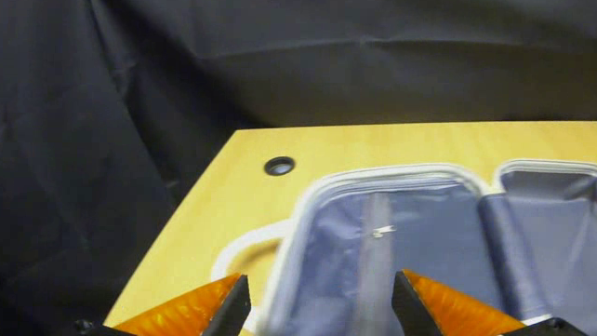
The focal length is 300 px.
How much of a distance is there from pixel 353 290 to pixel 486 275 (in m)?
0.12

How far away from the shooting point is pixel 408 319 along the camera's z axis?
11.1 cm

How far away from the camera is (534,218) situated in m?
0.28

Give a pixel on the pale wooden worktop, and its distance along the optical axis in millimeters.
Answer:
(256, 196), 440 millimeters

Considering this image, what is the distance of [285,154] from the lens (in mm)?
530

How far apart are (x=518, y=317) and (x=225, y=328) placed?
20.5 cm

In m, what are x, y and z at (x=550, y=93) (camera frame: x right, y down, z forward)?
(0.515, -0.172, 0.440)

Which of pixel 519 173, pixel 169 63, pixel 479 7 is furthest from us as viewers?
pixel 169 63

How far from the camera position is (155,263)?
34.0 centimetres

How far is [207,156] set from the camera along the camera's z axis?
2.318 feet

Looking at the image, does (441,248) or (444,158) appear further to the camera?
(444,158)

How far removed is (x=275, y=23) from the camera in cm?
48.2

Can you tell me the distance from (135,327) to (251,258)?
0.836 feet

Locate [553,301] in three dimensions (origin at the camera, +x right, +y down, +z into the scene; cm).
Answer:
(24.6, 15.9, 18.6)

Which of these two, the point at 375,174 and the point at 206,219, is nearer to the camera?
the point at 375,174

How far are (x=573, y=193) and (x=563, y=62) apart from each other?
33.7cm

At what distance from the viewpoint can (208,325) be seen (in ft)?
0.31

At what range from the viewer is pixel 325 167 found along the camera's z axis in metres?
0.48
